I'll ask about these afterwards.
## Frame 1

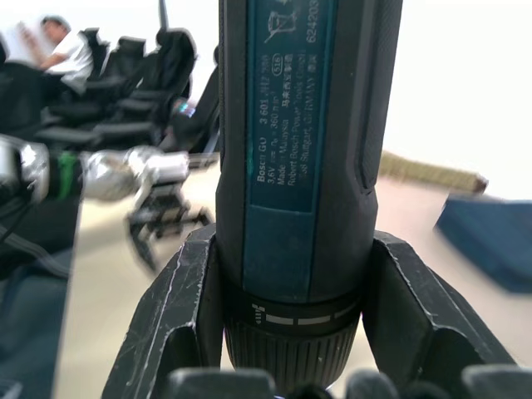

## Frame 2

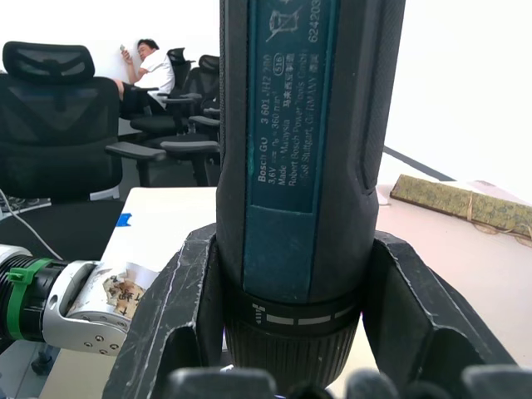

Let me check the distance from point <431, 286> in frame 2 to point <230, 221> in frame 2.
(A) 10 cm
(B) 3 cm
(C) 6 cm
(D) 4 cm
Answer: (D) 4 cm
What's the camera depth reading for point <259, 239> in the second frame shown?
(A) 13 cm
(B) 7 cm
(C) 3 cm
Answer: (B) 7 cm
